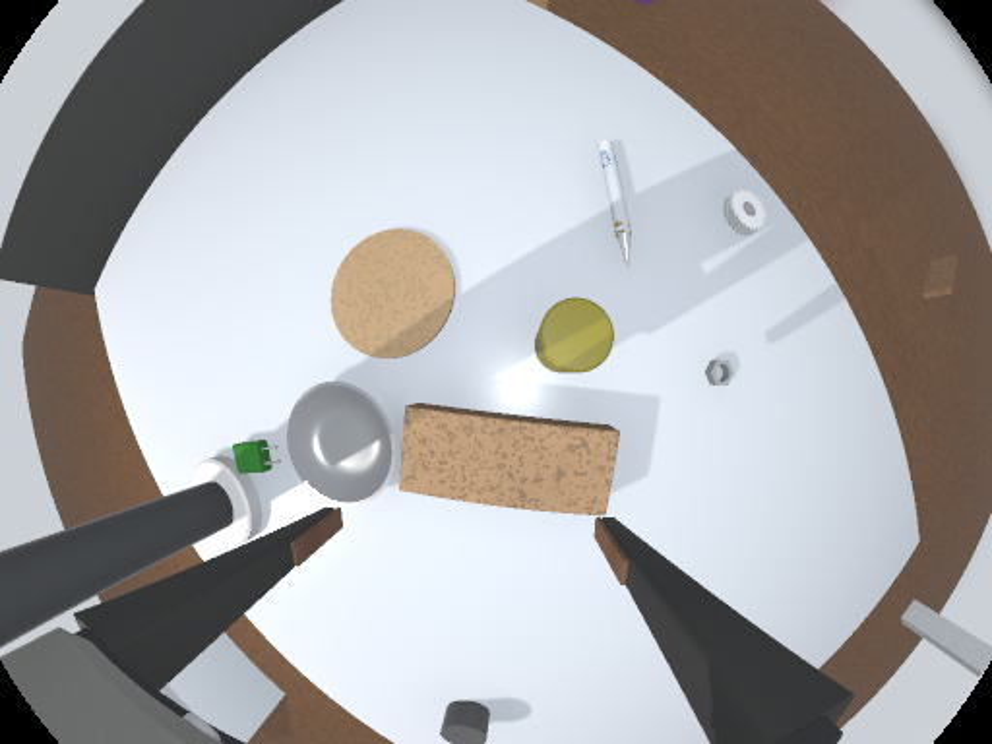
Say the depth of the box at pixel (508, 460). In metres, please. 0.222
sideways and vertical correction to aim the gripper at the coaster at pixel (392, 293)? In metres, please. Count right and up as positive. -0.069, +0.121
How much further along its pointing direction must the tool tip go to reach the level of the coaster? In metres, please. 0.125
How far must the end effector move forward until its tips are level with the plug? In metres, please. 0.120
In the gripper's own frame, what is the left/right and up/down move toward the gear? In metres, please. Count right and up as positive. +0.206, +0.190
Find the offset of the cylinder at pixel (574, 336) from the fingertip point, expressed in the gripper frame. In metres, please. Count right and up and forward as positive. +0.050, +0.079, +0.049
Relative to where the hand is now, is the nut left or right? right
For alignment with the box, what lateral step should the arm take? In metres, please. Count right as positive. +0.017
